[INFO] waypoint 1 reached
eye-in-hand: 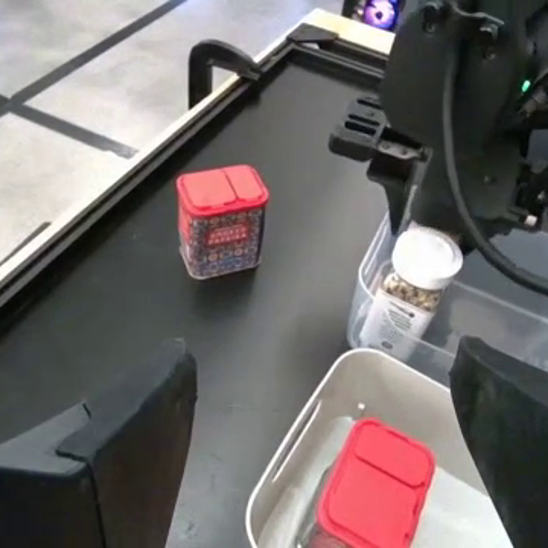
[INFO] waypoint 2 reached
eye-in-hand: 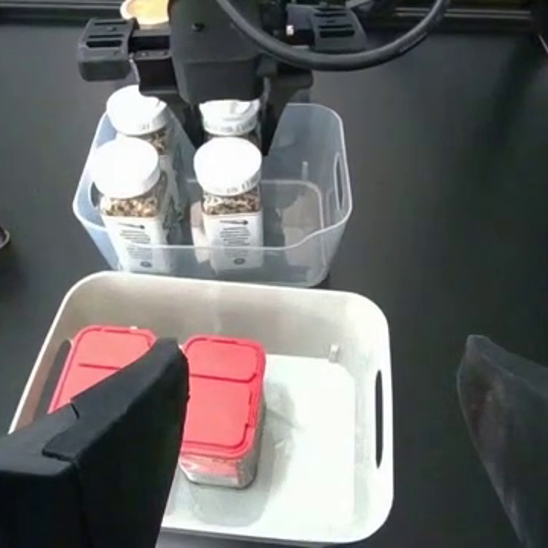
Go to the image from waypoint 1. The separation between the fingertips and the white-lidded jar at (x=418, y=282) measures 0.228 m.
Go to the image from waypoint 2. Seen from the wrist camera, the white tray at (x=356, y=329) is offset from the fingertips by 0.040 m right.
